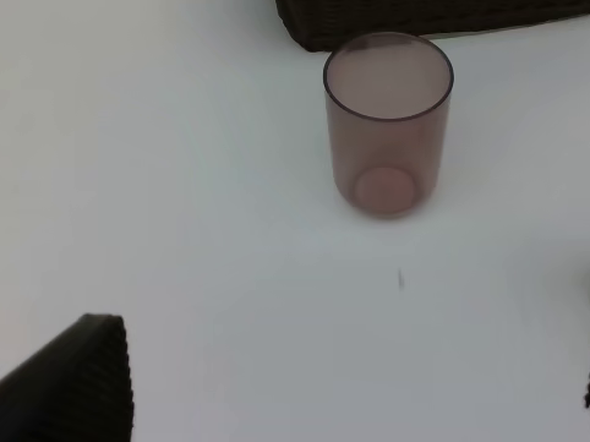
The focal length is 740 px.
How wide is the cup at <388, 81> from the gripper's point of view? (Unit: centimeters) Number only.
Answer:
6.4
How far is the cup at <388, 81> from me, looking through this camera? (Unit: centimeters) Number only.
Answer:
42.9
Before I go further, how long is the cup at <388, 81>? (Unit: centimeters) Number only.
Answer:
10.9
